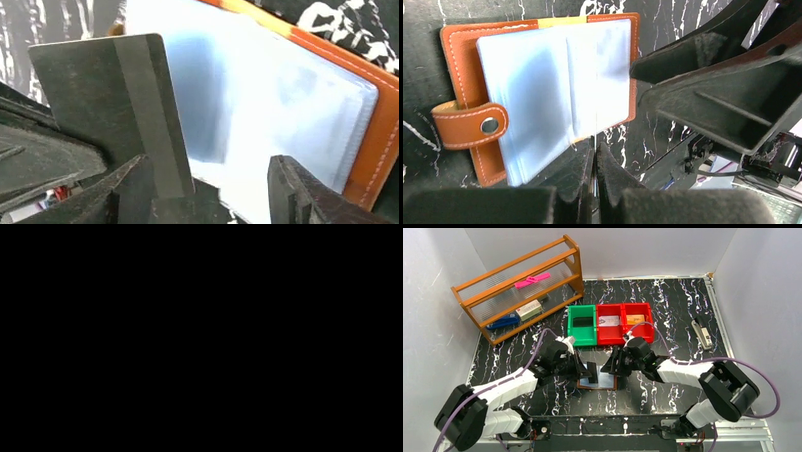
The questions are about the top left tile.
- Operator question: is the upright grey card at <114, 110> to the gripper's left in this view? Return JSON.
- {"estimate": true}
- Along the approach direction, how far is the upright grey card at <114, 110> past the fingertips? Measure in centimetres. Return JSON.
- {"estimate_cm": 3.0}
